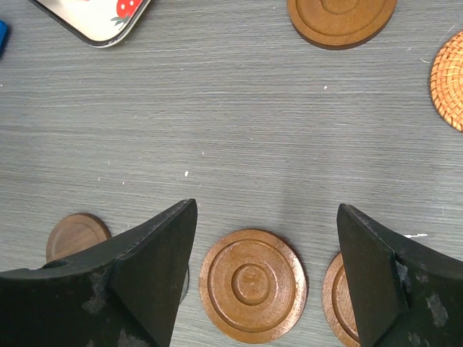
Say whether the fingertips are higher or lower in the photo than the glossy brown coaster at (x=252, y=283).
In the photo, the fingertips appear higher than the glossy brown coaster at (x=252, y=283).
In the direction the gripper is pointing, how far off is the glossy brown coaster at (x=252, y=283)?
3.1 cm more.
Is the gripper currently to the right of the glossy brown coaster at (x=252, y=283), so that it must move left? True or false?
True.
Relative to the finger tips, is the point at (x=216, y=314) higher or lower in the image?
In the image, the point at (x=216, y=314) appears lower than the finger tips.
